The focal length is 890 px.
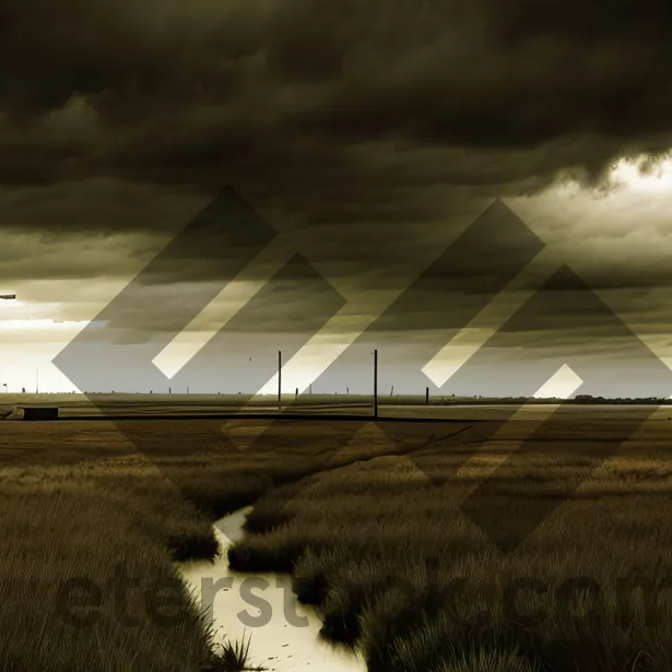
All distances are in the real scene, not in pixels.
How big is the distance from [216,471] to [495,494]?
16.2m

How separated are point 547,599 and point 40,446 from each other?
55300 mm

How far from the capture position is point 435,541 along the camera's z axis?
19999 mm

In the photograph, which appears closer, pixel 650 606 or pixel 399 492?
pixel 650 606

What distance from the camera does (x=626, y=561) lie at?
1625 centimetres

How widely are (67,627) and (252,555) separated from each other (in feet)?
37.1

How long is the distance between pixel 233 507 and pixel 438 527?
14.6m

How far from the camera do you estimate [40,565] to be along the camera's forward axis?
15101mm

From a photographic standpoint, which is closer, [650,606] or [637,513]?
[650,606]

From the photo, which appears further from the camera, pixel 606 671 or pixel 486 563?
pixel 486 563

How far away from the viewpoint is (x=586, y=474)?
4273cm

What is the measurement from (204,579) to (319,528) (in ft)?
14.7

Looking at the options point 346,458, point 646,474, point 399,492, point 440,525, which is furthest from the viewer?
point 346,458

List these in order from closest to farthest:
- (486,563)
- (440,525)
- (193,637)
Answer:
(193,637) → (486,563) → (440,525)

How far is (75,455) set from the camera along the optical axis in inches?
2146

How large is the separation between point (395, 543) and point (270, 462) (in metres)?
30.5

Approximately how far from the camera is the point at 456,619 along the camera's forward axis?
1270 cm

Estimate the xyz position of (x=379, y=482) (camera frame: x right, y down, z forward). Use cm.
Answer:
(178, 600, 3582)

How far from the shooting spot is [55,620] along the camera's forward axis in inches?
434

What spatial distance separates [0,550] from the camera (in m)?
16.6

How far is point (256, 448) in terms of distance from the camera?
63.8 metres

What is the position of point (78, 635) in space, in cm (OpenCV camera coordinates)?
(-302, 353, 1038)

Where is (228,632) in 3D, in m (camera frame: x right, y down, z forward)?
(-1.74, 4.85, 14.33)
